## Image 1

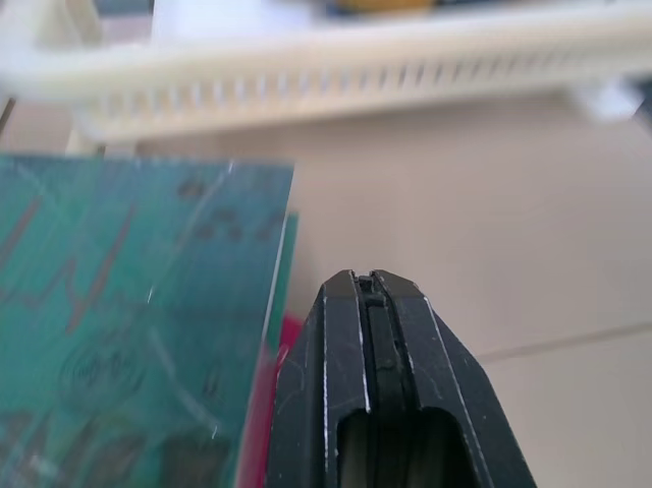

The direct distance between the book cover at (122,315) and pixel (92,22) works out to 177 mm.
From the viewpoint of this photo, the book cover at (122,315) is 123 mm away.
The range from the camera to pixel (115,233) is 143 mm.
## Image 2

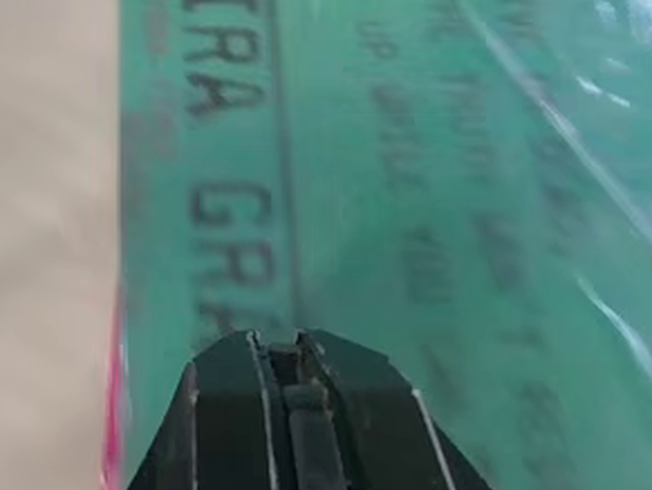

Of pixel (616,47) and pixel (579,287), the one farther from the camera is pixel (616,47).
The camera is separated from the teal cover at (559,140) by 137 mm.
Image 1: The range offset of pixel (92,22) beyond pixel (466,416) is 156 mm.
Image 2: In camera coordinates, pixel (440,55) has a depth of 140 mm.
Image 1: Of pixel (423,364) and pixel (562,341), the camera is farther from pixel (562,341).
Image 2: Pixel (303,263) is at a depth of 120 mm.
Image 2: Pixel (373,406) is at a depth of 76 mm.
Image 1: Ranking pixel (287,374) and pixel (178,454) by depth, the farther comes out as pixel (178,454).
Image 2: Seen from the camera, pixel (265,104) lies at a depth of 133 mm.
